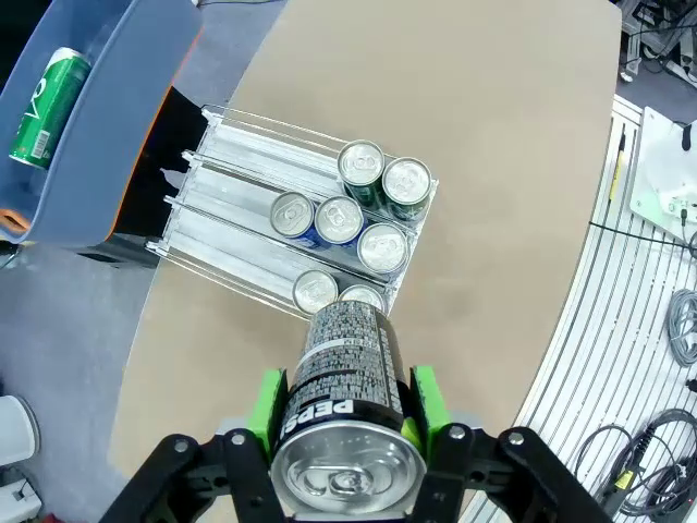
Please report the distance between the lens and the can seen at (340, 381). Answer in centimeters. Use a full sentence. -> The depth of the can seen at (340, 381) is 12.2 cm.
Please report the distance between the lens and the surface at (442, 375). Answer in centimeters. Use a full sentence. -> The depth of the surface at (442, 375) is 52.0 cm.
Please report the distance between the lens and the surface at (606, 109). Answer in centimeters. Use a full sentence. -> The depth of the surface at (606, 109) is 50.8 cm.
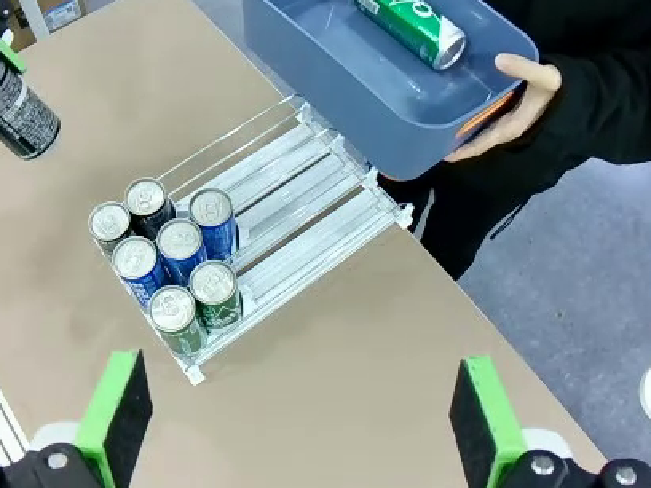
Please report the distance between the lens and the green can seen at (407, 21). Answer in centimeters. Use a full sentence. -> The depth of the green can seen at (407, 21) is 57.9 cm.
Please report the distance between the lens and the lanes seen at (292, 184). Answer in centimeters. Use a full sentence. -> The depth of the lanes seen at (292, 184) is 82.9 cm.
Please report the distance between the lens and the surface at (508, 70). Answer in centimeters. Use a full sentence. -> The depth of the surface at (508, 70) is 51.3 cm.
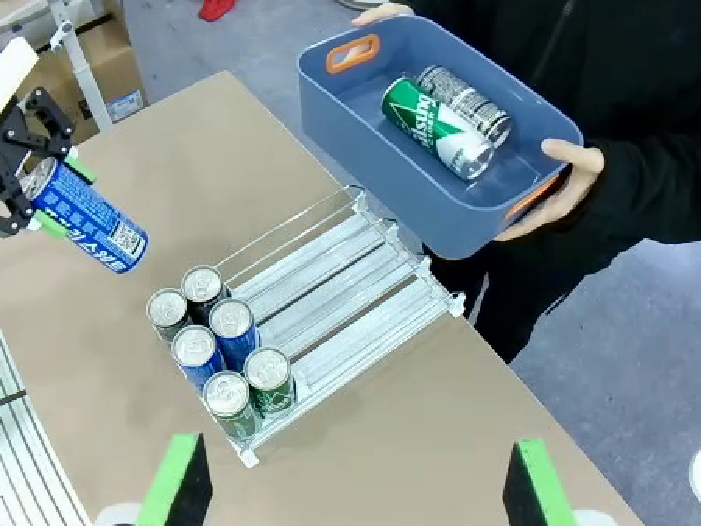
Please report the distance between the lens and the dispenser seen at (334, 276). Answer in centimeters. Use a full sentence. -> The depth of the dispenser seen at (334, 276) is 83.1 cm.
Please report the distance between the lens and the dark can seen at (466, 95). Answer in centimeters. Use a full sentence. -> The depth of the dark can seen at (466, 95) is 60.0 cm.
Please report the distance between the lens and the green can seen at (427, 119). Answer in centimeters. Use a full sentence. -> The depth of the green can seen at (427, 119) is 58.7 cm.
